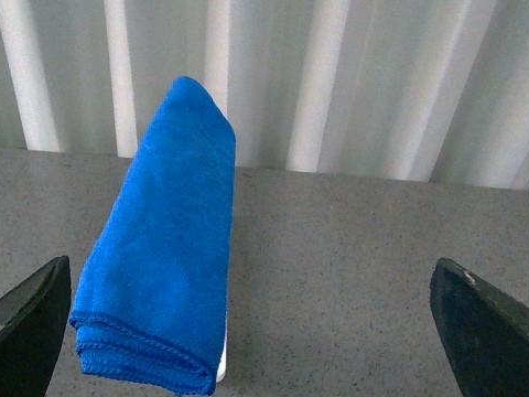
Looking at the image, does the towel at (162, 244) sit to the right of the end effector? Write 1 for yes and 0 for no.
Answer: 0
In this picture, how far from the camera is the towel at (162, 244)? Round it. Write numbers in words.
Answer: thirty-one centimetres
